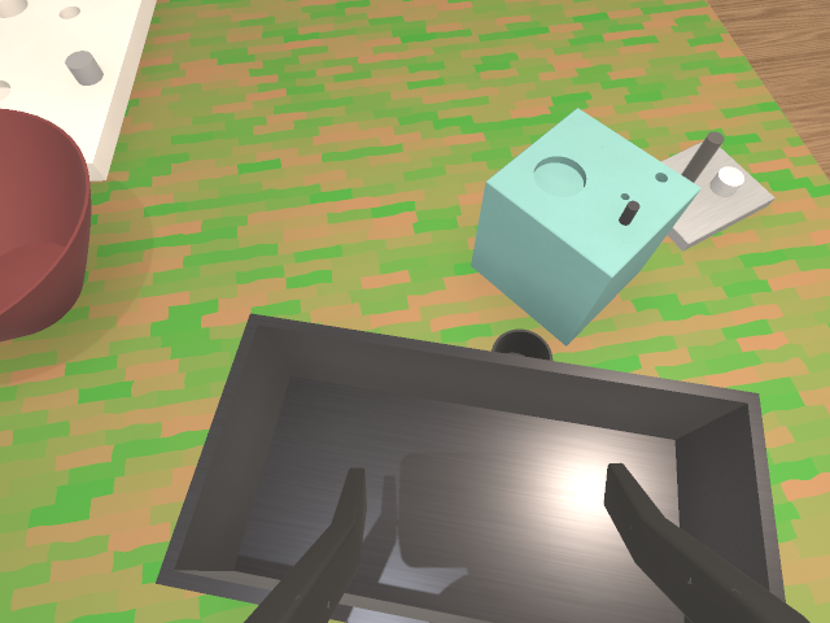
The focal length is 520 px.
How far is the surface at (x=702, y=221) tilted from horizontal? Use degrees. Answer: 0
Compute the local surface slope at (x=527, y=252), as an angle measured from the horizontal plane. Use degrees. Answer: 90
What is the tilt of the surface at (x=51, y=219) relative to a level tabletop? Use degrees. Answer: 57
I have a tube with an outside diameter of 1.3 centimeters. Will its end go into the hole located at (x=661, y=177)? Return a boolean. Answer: False
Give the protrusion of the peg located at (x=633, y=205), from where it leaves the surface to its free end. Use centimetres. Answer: 1.1
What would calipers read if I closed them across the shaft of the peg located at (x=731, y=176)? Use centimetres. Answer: 1.6
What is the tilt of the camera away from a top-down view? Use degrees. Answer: 27
